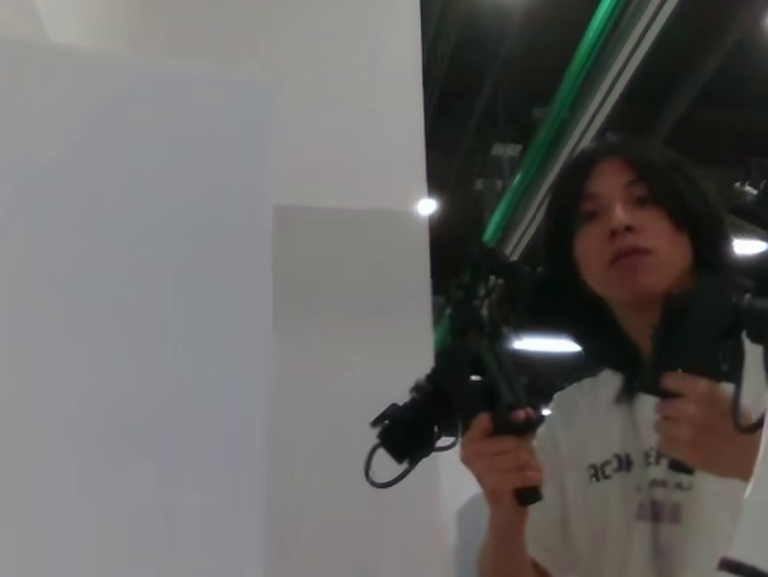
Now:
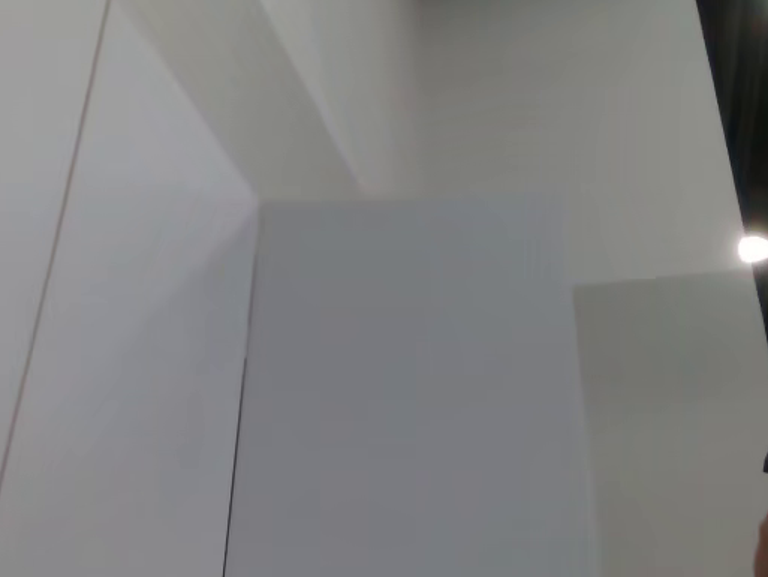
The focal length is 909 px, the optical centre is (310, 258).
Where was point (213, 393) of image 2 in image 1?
out of view
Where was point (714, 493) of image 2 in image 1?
[362, 417]
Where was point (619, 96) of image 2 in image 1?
[335, 23]
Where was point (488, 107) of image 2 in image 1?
[206, 4]
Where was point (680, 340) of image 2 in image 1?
[354, 270]
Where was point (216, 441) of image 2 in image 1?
out of view
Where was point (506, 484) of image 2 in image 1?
[177, 383]
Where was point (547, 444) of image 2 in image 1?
[227, 344]
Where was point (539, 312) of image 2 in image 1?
[240, 204]
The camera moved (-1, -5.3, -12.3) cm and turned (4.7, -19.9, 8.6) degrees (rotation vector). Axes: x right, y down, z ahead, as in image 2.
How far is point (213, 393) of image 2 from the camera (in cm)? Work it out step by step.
Match in image 1: out of view, so can't triangulate
Depth by eye ~ 97.4 cm
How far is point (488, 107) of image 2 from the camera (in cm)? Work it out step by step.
Match in image 1: (206, 4)
Lens distortion: small
Without the rotation = (206, 4) rotated by (-4.7, 19.9, -8.6) degrees = (492, 75)
Disparity in y = 75 - 107 = -32 px
Pixels from centre = 75 - 258 = -183 px
Depth = (focal length * move down - pixels from centre * move ahead) / disparity = (909 * (-5.3) - (-183) * (-12.3)) / (-32) = (-4817.7 - 2250.9) / (-32) = -7068.6 / (-32) = 220.9 cm
